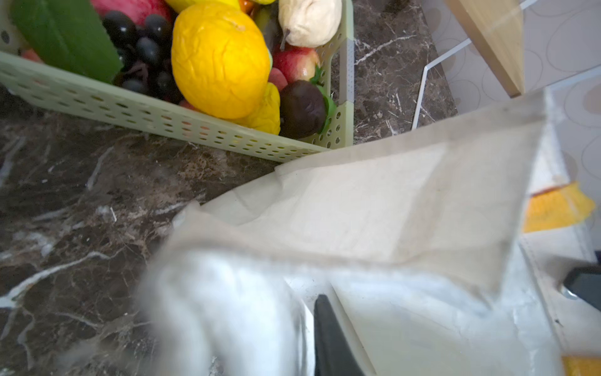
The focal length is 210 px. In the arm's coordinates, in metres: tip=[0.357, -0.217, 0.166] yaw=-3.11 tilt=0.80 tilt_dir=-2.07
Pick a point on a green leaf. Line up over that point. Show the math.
Green leaf: at (61, 28)
Going straight down, the gripper lands at: (229, 266)
Gap right in the image ≈ -0.124 m
Gap up in the image ≈ 0.147 m
Image right, in the arm's axes = (cos(yaw), sin(yaw)) = (cos(-3.11), sin(-3.11)) = (-1.000, -0.032)
Image up, in the arm's axes = (-sin(yaw), cos(yaw)) = (0.032, -1.000)
Move = gap right * image right + gap up * image up = -0.124 * (-1.000, -0.032) + 0.147 * (0.032, -1.000) = (0.129, -0.143) m
Goal = tip + move = (0.357, -0.217) + (0.129, -0.143) = (0.486, -0.360) m
Distance to move = sqrt(0.129^2 + (-0.143)^2) = 0.193 m
Lined up before moving (within 0.02 m)? 0.193 >= 0.02, so no
